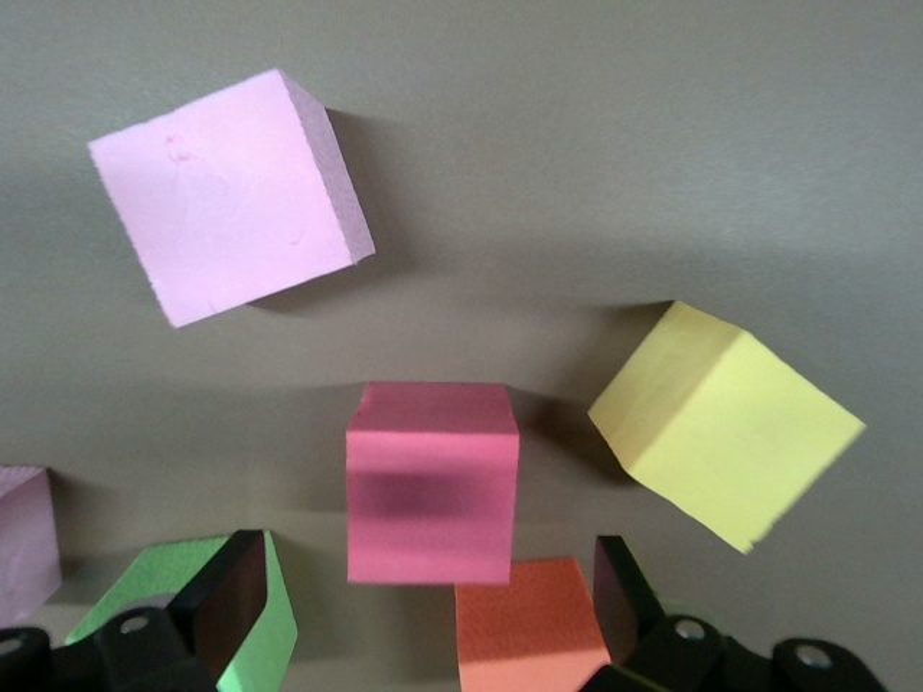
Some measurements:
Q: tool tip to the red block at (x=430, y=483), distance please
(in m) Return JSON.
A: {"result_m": 0.036}
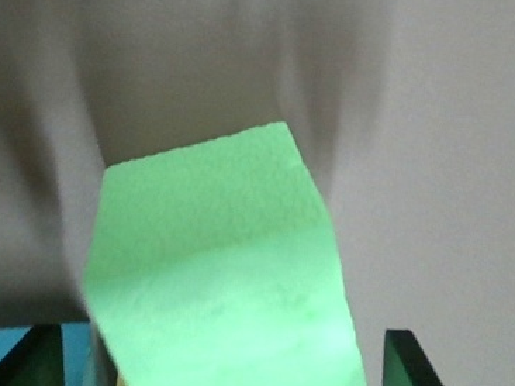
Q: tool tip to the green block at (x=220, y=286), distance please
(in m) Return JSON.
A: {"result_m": 0.054}
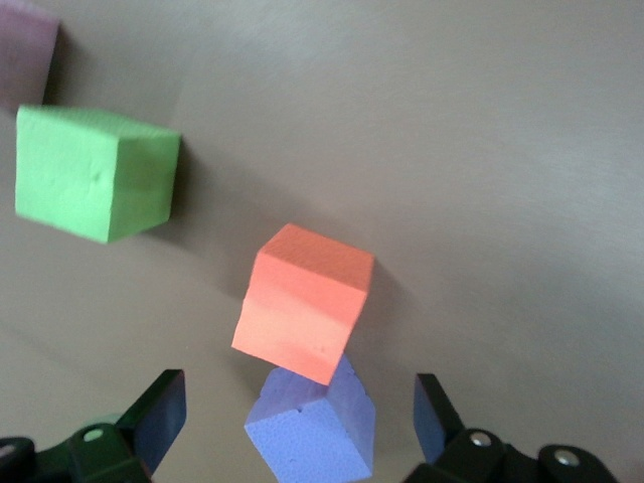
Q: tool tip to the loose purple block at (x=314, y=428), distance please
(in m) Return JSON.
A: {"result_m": 0.077}
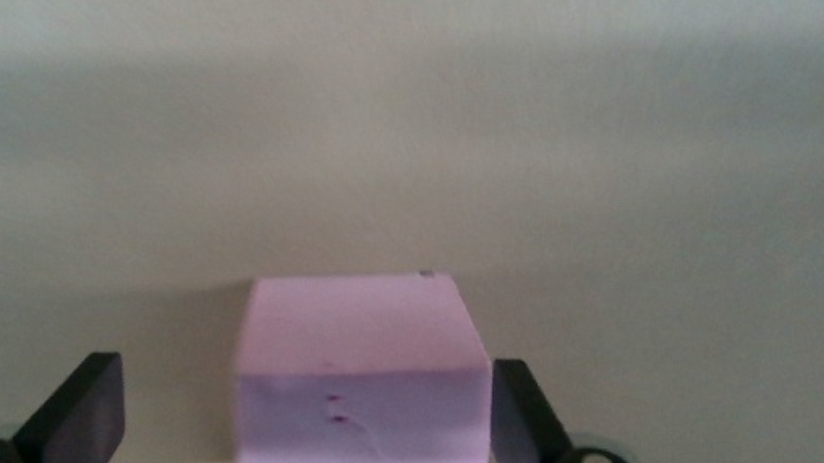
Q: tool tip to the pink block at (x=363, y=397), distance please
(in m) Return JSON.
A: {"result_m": 0.019}
